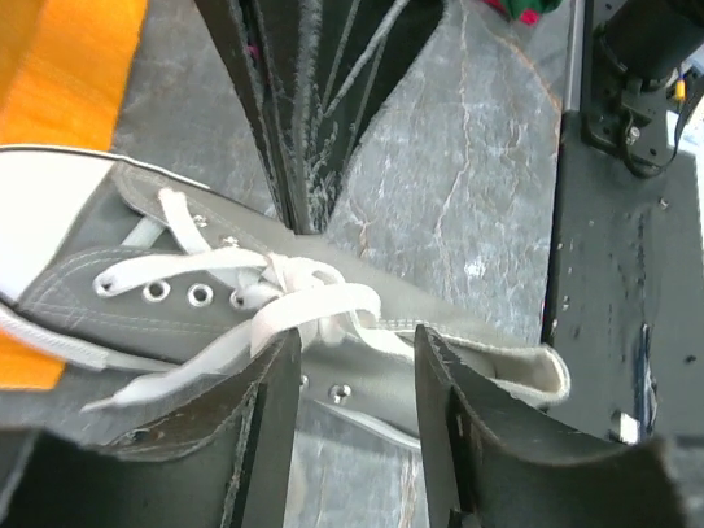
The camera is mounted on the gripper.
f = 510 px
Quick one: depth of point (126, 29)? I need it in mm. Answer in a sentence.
The estimated depth of point (126, 29) from the camera is 270 mm.
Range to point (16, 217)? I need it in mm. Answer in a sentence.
From where the picture was taken, point (16, 217) is about 188 mm away.
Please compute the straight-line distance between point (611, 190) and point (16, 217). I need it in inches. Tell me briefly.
Straight-line distance, point (611, 190) to point (16, 217): 13.4 in.
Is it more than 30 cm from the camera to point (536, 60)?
yes
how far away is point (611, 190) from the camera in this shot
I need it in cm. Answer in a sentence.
The camera sees point (611, 190) at a depth of 34.5 cm.
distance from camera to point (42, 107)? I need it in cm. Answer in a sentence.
Point (42, 107) lies at roughly 23.3 cm from the camera.
